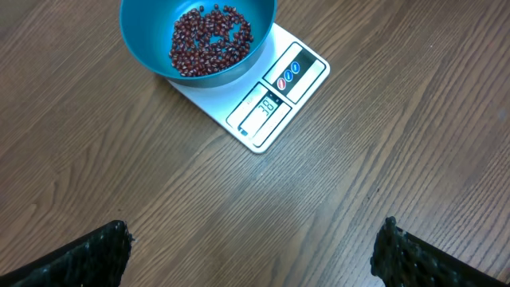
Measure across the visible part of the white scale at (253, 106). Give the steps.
True size ≈ 15.1 cm
Edge pixels: (215, 120), (287, 32)
Size in the image = √((287 − 215)² + (120 − 32)²) = 114 px
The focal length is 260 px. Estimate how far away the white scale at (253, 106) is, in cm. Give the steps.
Distance = focal length × true size ÷ size in the image = 260 × 15.1 ÷ 114 = 34.4 cm
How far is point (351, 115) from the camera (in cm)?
33.7
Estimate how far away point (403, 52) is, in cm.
34.9
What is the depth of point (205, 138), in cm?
34.4
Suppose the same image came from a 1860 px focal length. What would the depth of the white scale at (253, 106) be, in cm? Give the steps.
Distance = focal length × true size ÷ size in the image = 1860 × 15.1 ÷ 114 = 246.4 cm
